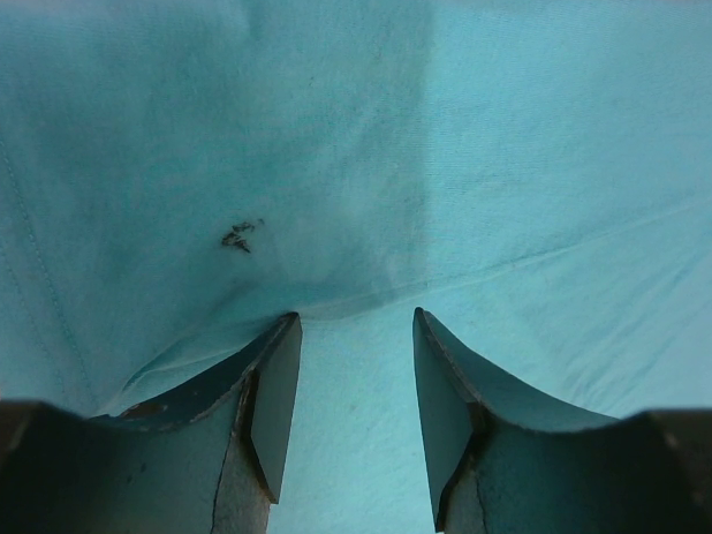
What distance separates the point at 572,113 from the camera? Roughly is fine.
17 centimetres

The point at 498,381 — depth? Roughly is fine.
9 centimetres

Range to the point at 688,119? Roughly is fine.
20 centimetres

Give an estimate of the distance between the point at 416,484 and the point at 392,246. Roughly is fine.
13 centimetres

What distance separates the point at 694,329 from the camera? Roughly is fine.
28 centimetres

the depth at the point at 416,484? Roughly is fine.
22 centimetres

